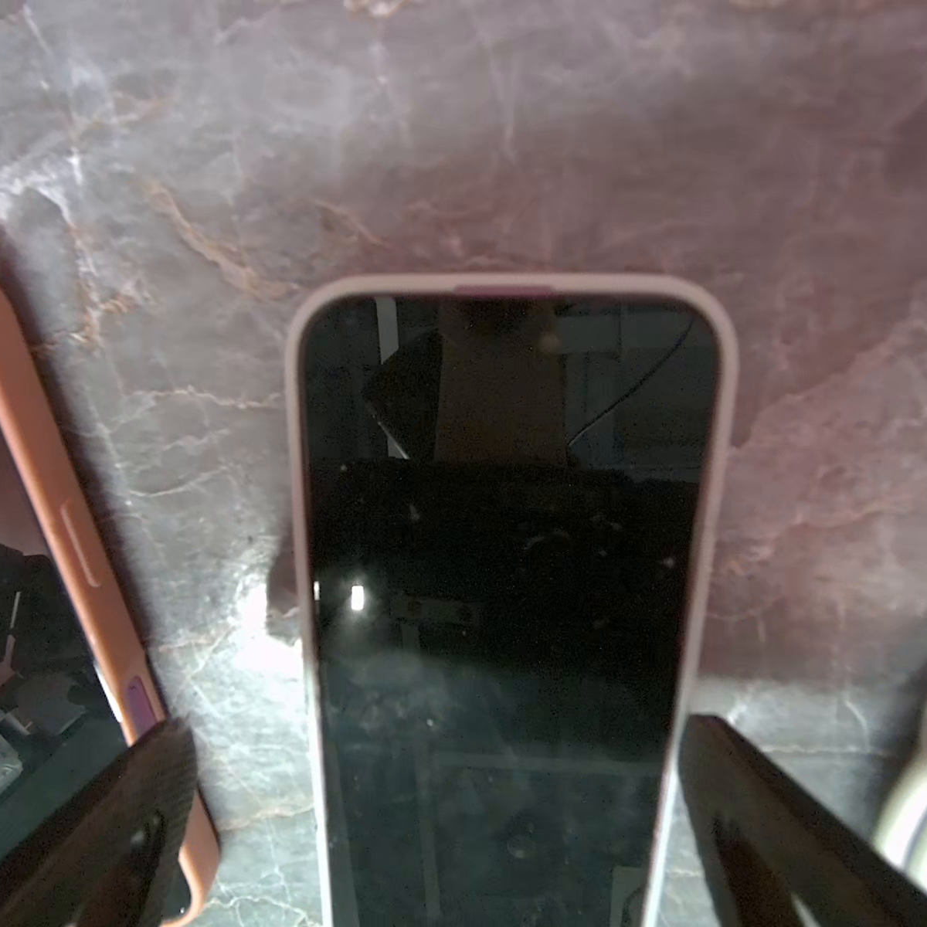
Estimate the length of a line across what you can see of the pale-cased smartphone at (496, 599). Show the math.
Actual size ≈ 8.0 cm
Endpoints: (297, 599), (707, 599)
Size in pixels = 707 − 297 = 410 px
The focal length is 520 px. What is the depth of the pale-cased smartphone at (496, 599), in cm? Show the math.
Depth = focal length × actual size ÷ size in pixels = 520 × 8.0 ÷ 410 = 10.1 cm
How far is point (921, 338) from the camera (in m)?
0.090
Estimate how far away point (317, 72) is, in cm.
8.9
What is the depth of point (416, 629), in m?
0.105
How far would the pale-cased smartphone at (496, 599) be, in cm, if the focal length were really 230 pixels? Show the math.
Depth = focal length × actual size ÷ size in pixels = 230 × 8.0 ÷ 410 = 4.5 cm
